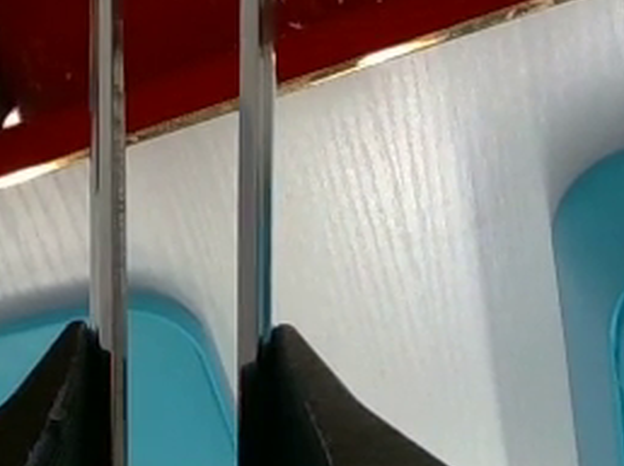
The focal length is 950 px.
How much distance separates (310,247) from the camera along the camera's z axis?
0.843ft

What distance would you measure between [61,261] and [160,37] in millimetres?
71

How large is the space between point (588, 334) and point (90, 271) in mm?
130

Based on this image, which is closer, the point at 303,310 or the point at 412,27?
the point at 412,27

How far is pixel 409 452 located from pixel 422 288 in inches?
6.61

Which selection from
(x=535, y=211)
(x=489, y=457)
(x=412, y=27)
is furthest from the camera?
(x=489, y=457)

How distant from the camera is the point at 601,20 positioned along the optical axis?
23.2 centimetres

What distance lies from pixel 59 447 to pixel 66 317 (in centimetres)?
17.2

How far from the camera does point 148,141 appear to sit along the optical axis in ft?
0.80

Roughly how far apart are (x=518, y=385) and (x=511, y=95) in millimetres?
85

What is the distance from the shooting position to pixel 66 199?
25.1cm

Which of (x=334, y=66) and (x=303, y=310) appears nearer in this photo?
(x=334, y=66)

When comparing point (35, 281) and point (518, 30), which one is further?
point (35, 281)

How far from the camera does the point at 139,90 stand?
9.07 inches

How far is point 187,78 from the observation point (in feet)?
0.75

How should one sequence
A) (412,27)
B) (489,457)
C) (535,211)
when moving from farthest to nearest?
(489,457) → (535,211) → (412,27)

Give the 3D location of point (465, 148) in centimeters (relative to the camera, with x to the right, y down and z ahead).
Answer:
(3.8, -2.1, 24.6)

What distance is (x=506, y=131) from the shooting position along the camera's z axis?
0.800 feet

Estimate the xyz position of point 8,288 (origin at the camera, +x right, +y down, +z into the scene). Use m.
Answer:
(-0.086, 0.016, 0.262)

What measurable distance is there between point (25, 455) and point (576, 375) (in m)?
0.19

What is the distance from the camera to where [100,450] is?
96mm

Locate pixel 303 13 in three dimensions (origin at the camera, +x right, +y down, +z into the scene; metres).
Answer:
(-0.002, -0.052, 0.228)

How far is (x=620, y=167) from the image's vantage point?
24.2cm
